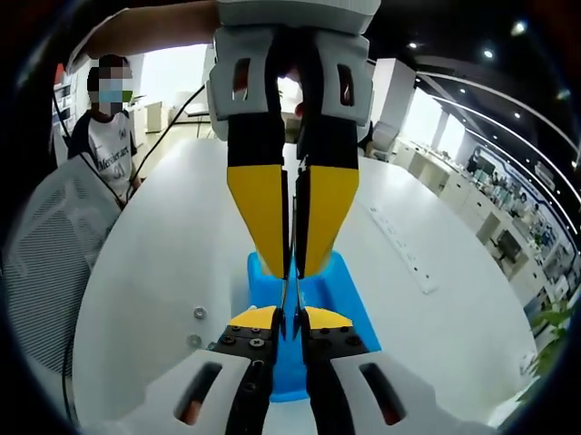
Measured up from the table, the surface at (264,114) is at 8.4 inches.
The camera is 8.8 inches above the table.
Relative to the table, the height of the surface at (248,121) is 8.3 inches.
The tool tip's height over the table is 4.0 inches.
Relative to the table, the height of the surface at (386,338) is 0.0 inches.
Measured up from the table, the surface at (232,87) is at 8.9 inches.
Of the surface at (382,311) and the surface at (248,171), the surface at (248,171) is higher.
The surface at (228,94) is 8.7 inches above the table.
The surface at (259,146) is 8.0 inches above the table.
